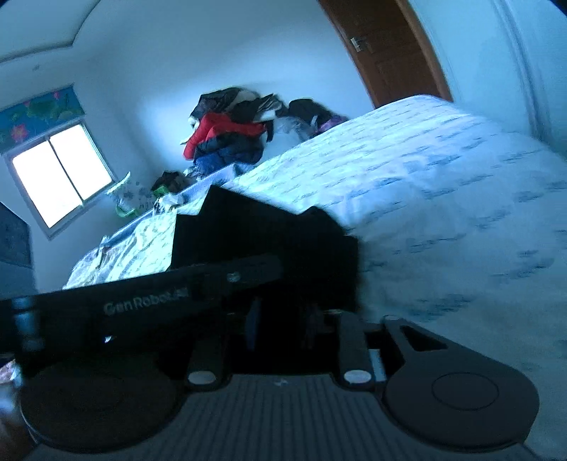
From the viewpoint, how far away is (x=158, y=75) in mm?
2356

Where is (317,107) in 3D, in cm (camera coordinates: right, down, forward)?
(33.0, -122.1, 220.5)

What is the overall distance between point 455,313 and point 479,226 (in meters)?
0.086

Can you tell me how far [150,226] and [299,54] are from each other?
2.097 metres

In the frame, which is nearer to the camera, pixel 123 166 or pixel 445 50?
pixel 445 50

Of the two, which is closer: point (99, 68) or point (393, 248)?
point (393, 248)

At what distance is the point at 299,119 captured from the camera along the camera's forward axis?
209.8cm

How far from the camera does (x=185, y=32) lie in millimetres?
2029

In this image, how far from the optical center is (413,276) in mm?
178

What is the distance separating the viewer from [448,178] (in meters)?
0.246

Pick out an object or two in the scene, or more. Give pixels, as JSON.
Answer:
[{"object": "bright window", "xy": [60, 174]}, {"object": "pants", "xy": [266, 227]}]

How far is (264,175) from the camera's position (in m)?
0.686

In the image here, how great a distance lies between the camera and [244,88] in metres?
2.325

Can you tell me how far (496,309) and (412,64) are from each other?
2431mm

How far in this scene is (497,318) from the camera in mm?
110

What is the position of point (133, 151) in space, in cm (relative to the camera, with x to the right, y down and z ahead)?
(-191.6, -114.6, 289.4)

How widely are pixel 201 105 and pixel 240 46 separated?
770mm

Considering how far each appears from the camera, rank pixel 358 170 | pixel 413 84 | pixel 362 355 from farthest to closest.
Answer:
pixel 413 84 > pixel 358 170 > pixel 362 355
